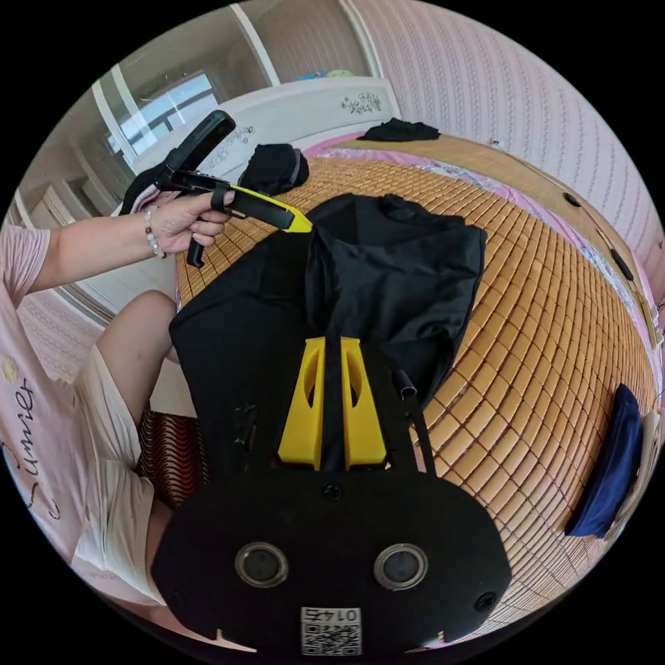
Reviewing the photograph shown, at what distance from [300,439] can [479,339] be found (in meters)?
0.297

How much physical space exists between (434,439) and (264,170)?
1.003 meters

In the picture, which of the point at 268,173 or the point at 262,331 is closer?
the point at 262,331

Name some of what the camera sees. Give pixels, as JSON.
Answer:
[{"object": "folded navy garment", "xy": [609, 463]}, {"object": "white headboard", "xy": [312, 111]}]

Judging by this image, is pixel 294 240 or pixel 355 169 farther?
pixel 355 169

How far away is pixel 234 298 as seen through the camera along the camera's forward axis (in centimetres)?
38.5

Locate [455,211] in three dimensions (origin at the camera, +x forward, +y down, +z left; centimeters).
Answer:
(38.7, -33.8, -32.8)

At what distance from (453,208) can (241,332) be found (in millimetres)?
611

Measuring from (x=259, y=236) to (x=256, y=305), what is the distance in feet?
0.946

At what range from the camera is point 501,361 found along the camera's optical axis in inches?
8.67

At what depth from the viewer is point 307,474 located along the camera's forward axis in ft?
0.157

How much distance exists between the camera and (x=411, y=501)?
39 mm

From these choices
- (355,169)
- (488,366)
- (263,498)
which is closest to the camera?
(263,498)

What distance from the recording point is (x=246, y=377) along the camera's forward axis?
292 mm

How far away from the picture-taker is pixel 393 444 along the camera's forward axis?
0.060 meters

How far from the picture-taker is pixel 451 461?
184mm

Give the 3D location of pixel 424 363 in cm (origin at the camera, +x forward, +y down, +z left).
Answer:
(23.9, 3.3, -12.3)

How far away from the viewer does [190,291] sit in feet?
1.539
